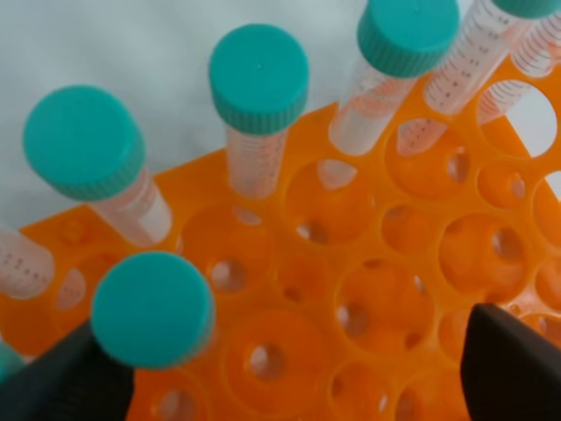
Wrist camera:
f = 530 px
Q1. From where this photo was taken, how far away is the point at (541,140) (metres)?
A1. about 0.225 metres

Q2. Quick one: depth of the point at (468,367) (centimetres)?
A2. about 12.2 centimetres

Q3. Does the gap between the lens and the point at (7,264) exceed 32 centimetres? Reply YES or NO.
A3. NO

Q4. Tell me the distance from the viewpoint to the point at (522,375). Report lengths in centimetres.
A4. about 9.7 centimetres

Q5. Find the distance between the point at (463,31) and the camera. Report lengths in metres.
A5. about 0.142 metres

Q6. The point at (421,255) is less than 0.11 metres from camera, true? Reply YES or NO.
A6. NO

